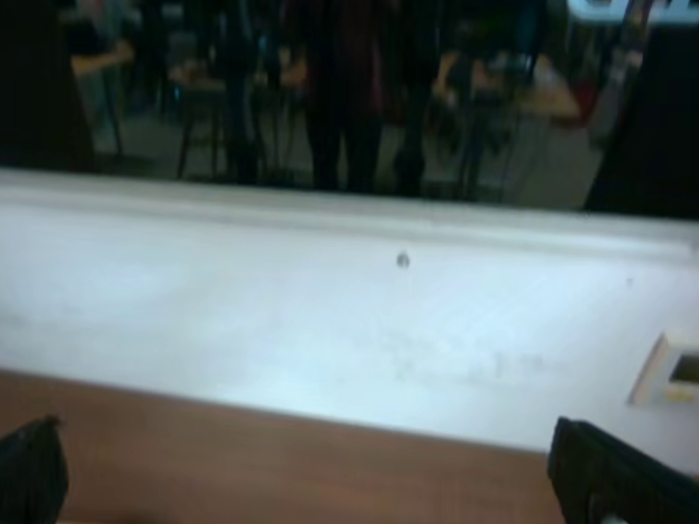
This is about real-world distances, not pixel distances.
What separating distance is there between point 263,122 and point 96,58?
223mm

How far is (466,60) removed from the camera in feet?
1.814

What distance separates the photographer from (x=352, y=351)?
0.767m

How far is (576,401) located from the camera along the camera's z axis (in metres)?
0.758

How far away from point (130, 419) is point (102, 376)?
11.0 centimetres

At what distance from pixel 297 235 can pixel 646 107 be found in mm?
418

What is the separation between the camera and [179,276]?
73.1 centimetres

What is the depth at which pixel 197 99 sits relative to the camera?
617 millimetres

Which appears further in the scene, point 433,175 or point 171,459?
point 171,459

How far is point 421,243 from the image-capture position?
645mm

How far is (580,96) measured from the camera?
0.559 meters

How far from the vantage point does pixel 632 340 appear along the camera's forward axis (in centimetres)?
68.2

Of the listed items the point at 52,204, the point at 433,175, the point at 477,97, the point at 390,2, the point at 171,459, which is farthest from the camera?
the point at 171,459

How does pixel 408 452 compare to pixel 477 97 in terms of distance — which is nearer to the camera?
pixel 477 97

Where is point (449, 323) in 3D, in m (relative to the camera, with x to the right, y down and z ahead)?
(0.136, 0.084, 0.710)

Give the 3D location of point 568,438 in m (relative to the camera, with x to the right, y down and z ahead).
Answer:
(0.039, 0.032, 0.093)

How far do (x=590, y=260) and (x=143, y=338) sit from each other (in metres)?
0.669

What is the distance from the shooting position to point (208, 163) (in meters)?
0.663

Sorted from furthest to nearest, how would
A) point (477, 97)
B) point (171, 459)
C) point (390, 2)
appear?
point (171, 459) > point (477, 97) > point (390, 2)

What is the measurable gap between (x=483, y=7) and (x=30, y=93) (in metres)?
0.574

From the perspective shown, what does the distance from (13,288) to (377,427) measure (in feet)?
2.124

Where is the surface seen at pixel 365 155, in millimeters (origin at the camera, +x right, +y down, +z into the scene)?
(18, -131, 629)

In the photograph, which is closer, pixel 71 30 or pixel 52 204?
pixel 71 30
